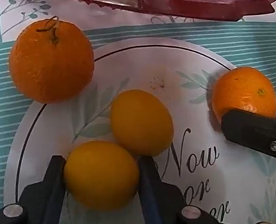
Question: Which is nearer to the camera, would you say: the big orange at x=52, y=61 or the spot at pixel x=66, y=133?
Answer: big orange at x=52, y=61

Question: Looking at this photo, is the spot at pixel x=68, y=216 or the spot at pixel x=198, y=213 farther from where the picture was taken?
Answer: spot at pixel x=68, y=216

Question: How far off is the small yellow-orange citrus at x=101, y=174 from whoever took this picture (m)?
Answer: 0.104

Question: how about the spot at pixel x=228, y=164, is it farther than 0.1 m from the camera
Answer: yes

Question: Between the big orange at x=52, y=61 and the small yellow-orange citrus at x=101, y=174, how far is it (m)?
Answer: 0.056

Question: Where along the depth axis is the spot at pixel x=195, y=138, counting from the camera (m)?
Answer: 0.160

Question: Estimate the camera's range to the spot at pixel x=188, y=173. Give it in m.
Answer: 0.151

